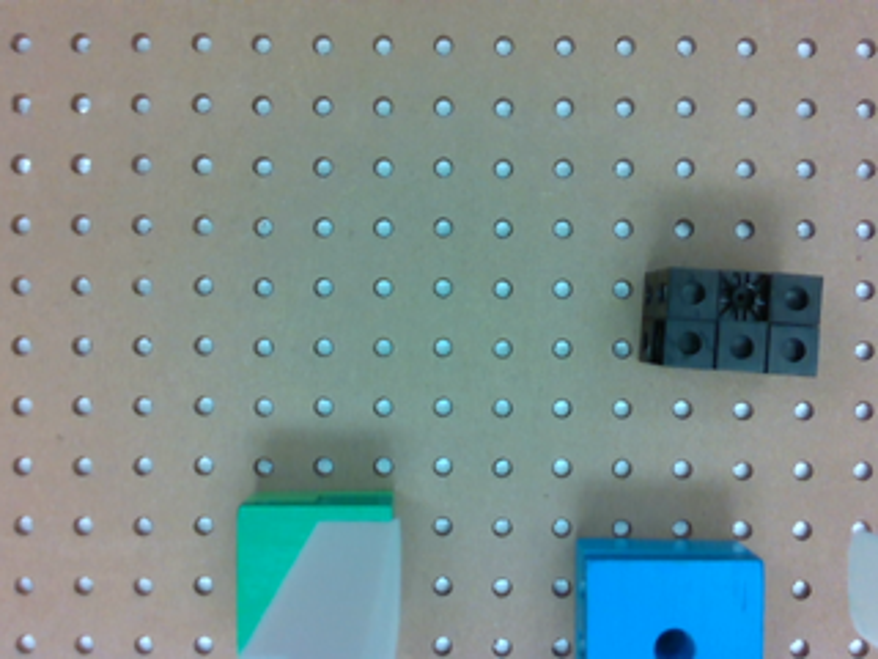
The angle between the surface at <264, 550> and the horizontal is 1 degree.
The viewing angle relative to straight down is 1 degree.
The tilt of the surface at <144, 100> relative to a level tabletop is 0 degrees.
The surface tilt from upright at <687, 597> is 89 degrees.
